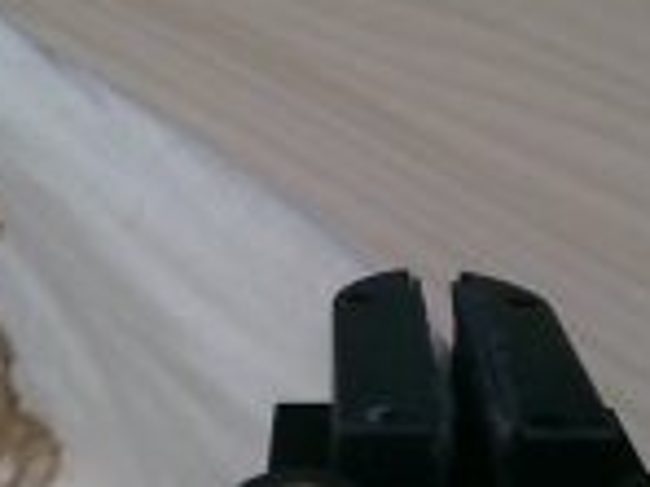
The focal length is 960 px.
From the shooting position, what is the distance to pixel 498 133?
215mm

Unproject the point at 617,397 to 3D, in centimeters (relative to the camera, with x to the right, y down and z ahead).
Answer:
(5.3, 2.8, 17.1)

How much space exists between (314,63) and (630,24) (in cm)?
8.1

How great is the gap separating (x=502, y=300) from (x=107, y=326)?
3.55 inches

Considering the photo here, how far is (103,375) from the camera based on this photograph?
0.163 meters

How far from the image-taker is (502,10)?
0.245 meters

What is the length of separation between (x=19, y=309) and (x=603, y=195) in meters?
0.120

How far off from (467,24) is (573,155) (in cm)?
5.1

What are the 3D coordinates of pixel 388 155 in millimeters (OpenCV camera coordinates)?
(14, -19, 212)

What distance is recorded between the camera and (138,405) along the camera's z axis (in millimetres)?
158

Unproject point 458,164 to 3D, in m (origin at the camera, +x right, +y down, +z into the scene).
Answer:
(0.029, -0.017, 0.210)

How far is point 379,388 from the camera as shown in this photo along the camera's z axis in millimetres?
80

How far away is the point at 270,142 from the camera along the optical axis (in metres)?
0.216

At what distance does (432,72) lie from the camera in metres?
0.230

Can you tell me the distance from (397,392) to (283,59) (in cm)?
16.6

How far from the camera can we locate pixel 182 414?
0.153 m

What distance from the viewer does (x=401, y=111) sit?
221mm
